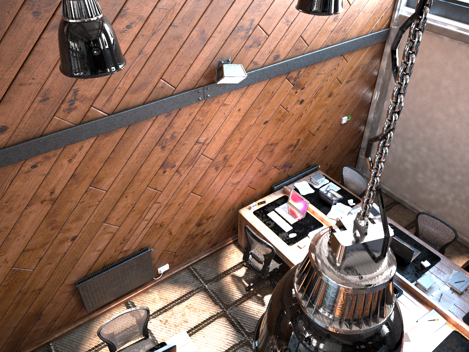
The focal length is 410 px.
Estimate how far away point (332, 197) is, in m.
6.286
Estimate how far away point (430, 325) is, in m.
4.628
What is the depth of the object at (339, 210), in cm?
615.0
